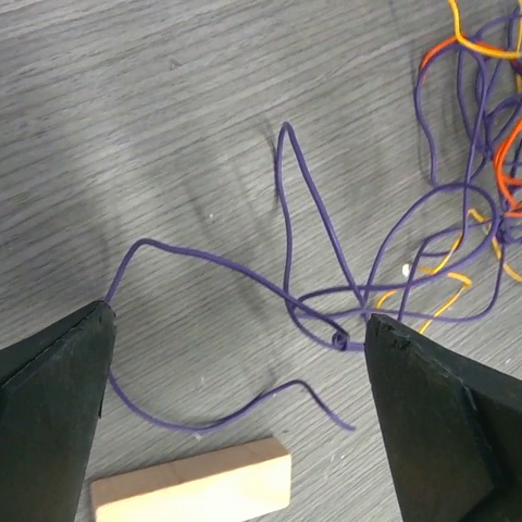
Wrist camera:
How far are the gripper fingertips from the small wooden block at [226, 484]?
Close to 71 millimetres.
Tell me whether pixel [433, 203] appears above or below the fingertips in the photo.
Pixel [433, 203] appears above the fingertips in the photo.
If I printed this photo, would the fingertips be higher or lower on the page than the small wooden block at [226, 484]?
In the photo, the fingertips appear higher than the small wooden block at [226, 484].
